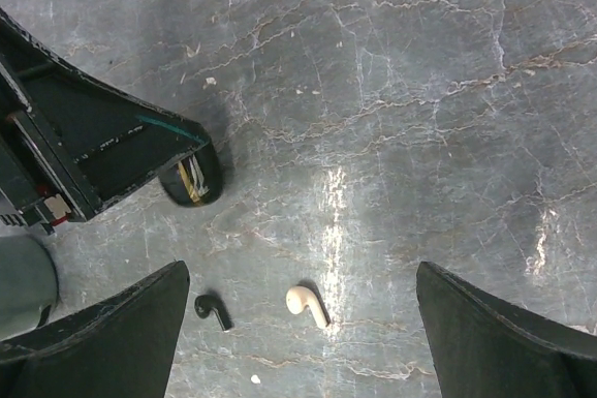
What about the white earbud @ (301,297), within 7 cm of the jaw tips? no
